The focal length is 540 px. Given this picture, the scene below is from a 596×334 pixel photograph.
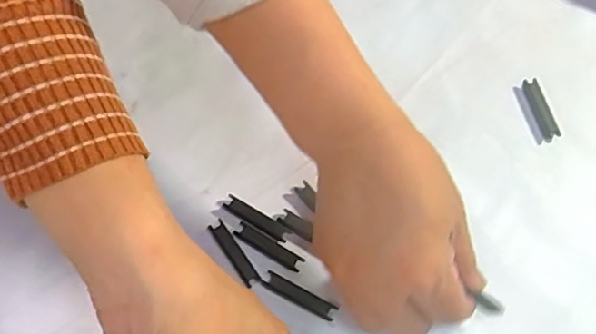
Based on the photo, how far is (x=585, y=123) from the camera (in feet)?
1.265

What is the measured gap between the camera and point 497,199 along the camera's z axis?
0.351 metres

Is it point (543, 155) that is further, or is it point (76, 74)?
point (543, 155)

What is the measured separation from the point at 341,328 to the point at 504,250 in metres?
0.113

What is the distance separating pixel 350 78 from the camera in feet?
0.791

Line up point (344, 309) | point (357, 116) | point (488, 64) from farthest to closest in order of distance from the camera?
1. point (488, 64)
2. point (344, 309)
3. point (357, 116)

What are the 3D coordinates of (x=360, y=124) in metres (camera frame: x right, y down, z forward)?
(0.028, -0.019, 0.245)

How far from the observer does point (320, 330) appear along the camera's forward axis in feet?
1.021

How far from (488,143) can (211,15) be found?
0.217 metres

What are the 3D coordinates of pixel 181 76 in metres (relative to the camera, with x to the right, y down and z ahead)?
(-0.086, -0.067, 0.399)

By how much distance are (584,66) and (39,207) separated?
377mm

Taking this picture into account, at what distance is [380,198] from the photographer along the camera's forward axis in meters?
0.247

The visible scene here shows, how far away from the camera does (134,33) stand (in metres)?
0.412

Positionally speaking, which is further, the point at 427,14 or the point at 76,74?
the point at 427,14

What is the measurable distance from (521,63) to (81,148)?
1.043 feet

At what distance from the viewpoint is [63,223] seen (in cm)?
23.3

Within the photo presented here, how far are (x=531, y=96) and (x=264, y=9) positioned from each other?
0.781 ft

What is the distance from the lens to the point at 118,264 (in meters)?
0.219

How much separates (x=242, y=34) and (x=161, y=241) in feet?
0.325

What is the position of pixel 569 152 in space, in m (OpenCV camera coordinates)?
(0.189, -0.010, 0.375)

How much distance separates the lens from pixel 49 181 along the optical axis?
224 millimetres

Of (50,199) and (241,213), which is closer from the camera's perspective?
(50,199)

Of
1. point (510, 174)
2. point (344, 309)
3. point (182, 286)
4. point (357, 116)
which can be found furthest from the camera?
point (510, 174)
